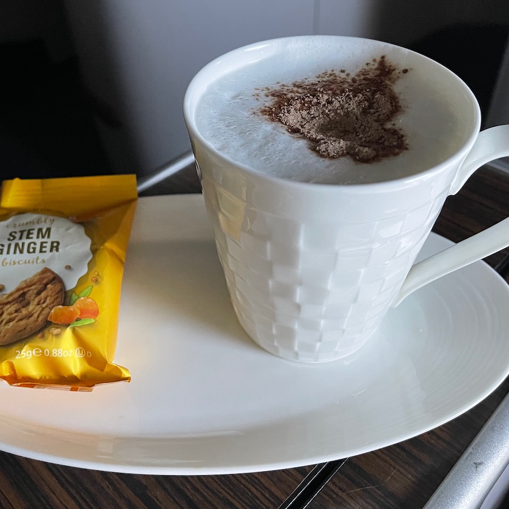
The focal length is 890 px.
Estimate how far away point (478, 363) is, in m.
0.272
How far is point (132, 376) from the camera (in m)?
0.278
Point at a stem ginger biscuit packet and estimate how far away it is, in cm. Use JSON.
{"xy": [36, 289], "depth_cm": 28.8}
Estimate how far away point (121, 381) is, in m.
0.276
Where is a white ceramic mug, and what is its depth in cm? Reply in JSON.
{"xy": [350, 228], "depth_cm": 23.3}
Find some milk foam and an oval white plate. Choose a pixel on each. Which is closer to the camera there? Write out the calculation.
Milk foam: pixel (294, 153), depth ≈ 24.8 cm
Oval white plate: pixel (220, 366), depth ≈ 28.0 cm
Compare the depths: 24.8 < 28.0
Answer: milk foam
